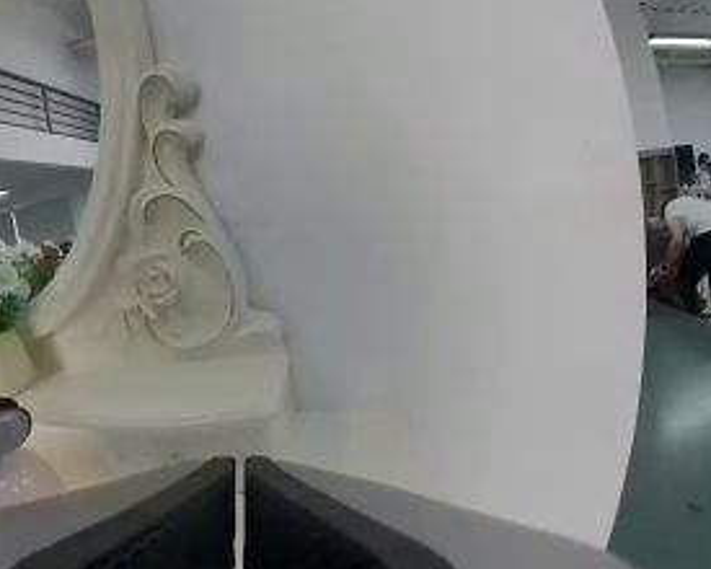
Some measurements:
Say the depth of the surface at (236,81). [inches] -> Approximately 14.8 inches.
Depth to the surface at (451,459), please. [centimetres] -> It's 48.7 centimetres away.
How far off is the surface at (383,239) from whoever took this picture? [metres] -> About 0.426 metres from the camera.
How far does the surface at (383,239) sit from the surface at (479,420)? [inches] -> They're about 9.9 inches apart.
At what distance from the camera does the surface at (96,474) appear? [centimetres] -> Around 33.2 centimetres.
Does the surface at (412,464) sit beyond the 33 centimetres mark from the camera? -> yes
